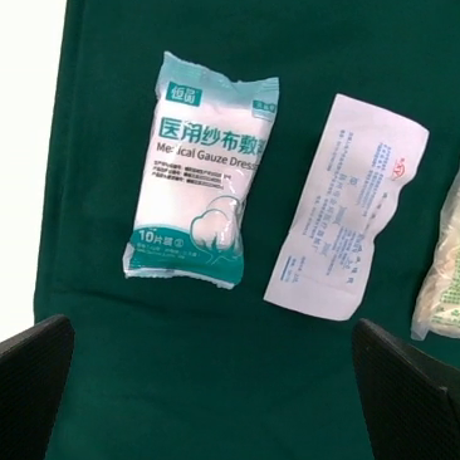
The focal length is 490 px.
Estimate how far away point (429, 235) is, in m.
0.275
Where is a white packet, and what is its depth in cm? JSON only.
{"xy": [370, 152], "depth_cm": 24.9}
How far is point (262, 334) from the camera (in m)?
0.278
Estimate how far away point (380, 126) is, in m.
0.250
